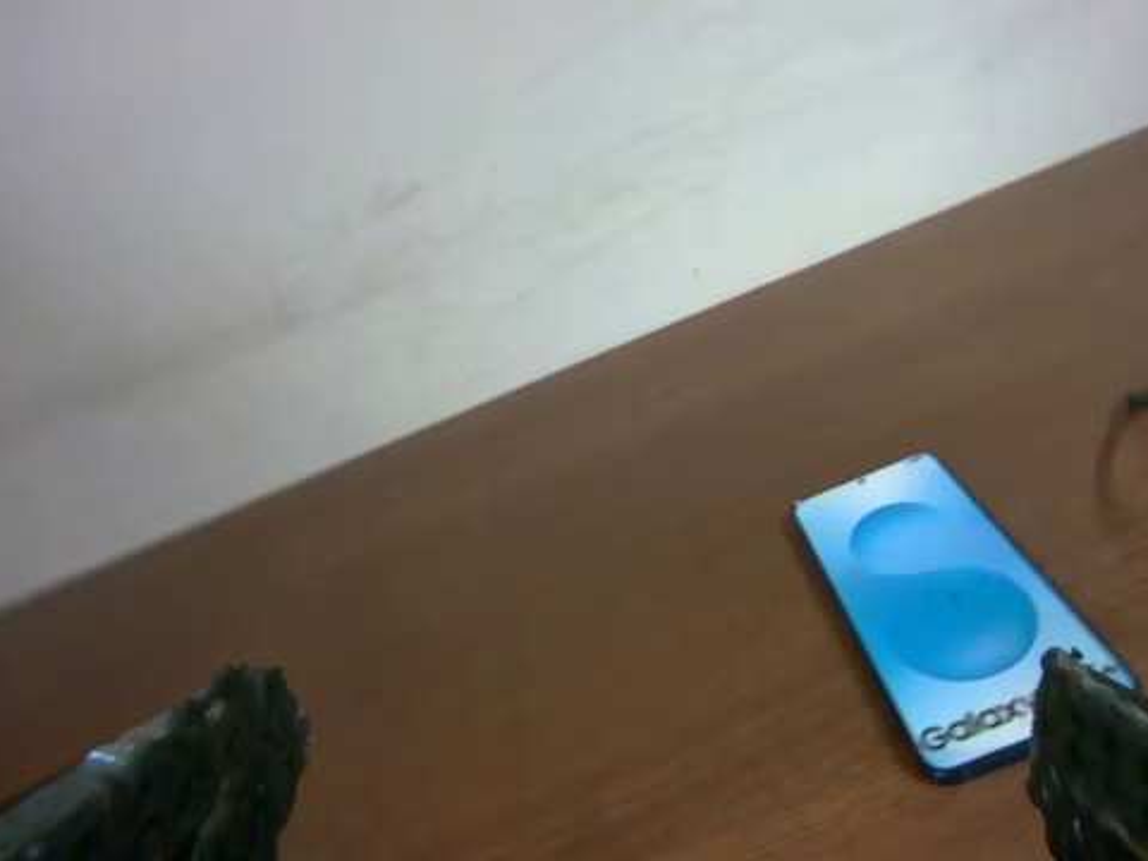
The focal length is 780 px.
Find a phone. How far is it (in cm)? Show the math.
Location: (960, 613)
Edge pixels: (867, 651), (1035, 564)
Size in the image = √((1035 − 867)² + (651 − 564)²) = 189 px
Real size ≈ 7.5 cm
Depth = focal length × real size / size in the image = 780 × 7.5 / 189 = 31.0 cm
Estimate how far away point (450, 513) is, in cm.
50.6
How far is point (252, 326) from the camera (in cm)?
56.9
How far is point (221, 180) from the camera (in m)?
0.524
